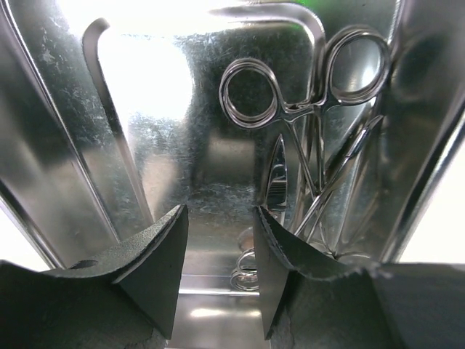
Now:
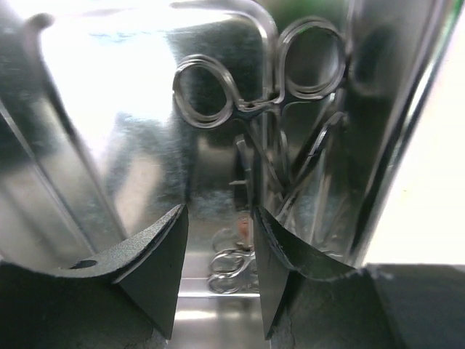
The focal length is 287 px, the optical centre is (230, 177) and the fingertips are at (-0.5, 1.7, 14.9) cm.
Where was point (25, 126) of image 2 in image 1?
[73, 122]
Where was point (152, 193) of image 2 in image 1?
[185, 190]
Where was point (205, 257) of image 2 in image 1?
[231, 255]
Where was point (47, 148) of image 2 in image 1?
[91, 144]
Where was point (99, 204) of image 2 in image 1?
[133, 200]
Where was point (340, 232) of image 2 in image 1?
[367, 233]
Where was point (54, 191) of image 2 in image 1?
[92, 186]
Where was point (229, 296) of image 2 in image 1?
[249, 294]
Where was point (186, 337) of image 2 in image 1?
[201, 335]
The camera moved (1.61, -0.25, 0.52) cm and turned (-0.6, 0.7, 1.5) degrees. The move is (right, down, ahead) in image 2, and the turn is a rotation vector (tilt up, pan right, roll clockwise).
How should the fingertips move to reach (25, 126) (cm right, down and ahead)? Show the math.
Same point in image 1: (73, 122)
Lens distortion: small
Corrected for the turn = (73, 122) rotated by (0.6, -0.7, -1.5) degrees = (67, 123)
Shift in x = 67 - 25 = 42 px
Pixels from centre = 67 - 230 = -163 px
Depth = (focal length * move right - pixels from centre * move ahead) / shift = (287 * 1.61 - (-163) * 0.52) / 42 = (462.07 - (-84.76)) / 42 = 546.83 / 42 = 13.0 cm
Right of the camera = (x - centre x) * depth / focal length = (25 - 230) * 13.0 / 287 = -9.3 cm
Down from the camera = (y - centre y) * depth / focal length = (126 - 177) * 13.0 / 287 = -2.3 cm
Offset = (right, down, depth) - fingertips = (-9.3, -2.3, 13.0) - (-0.5, 1.7, 14.9) = (-8.8, -4.0, -1.9) cm
Would closing now pinch that exact spot? no
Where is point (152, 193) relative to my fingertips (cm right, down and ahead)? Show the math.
Same point in image 1: (185, 190)
Lens distortion: small
Corrected for the turn = (185, 190) rotated by (0.6, -0.7, -1.5) degrees = (182, 188)
Shift in x = 182 - 152 = 30 px
Pixels from centre = 182 - 230 = -48 px
Depth = (focal length * move right - pixels from centre * move ahead) / shift = (287 * 1.61 - (-48) * 0.52) / 30 = (462.07 - (-24.96)) / 30 = 487.03 / 30 = 16.2 cm
Right of the camera = (x - centre x) * depth / focal length = (152 - 230) * 16.2 / 287 = -4.4 cm
Down from the camera = (y - centre y) * depth / focal length = (193 - 177) * 16.2 / 287 = 0.9 cm
Offset = (right, down, depth) - fingertips = (-4.4, 0.9, 16.2) - (-0.5, 1.7, 14.9) = (-3.9, -0.8, 1.3) cm
Would closing now pinch that exact spot? maybe
